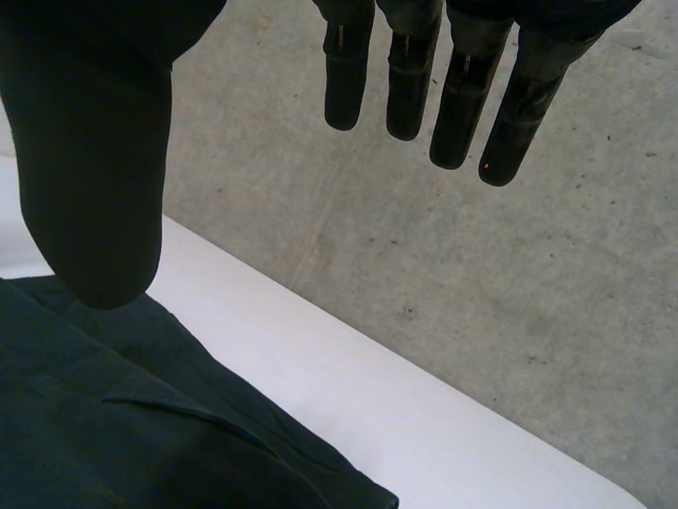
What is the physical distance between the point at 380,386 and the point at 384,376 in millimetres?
34

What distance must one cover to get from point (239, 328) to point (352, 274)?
24.3 centimetres

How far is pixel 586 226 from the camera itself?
1.990ft

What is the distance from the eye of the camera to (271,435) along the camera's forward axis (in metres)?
0.369

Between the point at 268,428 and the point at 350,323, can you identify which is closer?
the point at 268,428

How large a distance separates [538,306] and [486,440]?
21.4 cm

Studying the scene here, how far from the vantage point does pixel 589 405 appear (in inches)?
24.74

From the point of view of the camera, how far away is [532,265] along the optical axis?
2.084 ft

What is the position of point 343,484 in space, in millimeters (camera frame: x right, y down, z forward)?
(7, 193, 343)

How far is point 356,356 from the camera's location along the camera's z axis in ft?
2.079

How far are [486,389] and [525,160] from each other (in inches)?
14.43

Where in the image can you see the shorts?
(128,425)

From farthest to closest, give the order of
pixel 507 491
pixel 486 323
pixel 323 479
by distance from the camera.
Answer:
pixel 486 323 > pixel 507 491 > pixel 323 479

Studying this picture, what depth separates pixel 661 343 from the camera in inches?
23.23

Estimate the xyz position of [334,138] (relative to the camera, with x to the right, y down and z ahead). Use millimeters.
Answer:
(-2, -193, 718)

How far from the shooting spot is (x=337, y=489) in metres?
0.336

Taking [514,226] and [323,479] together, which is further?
[514,226]

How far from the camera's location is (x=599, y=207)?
1.964ft
